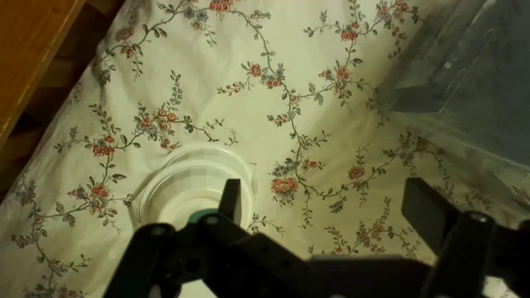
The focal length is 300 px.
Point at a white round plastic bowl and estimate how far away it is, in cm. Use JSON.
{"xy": [183, 191], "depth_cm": 33.2}
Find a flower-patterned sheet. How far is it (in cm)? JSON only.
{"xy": [249, 75], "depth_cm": 38.2}
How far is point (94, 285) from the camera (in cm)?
38.2
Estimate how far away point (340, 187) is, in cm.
45.2
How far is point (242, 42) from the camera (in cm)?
36.9
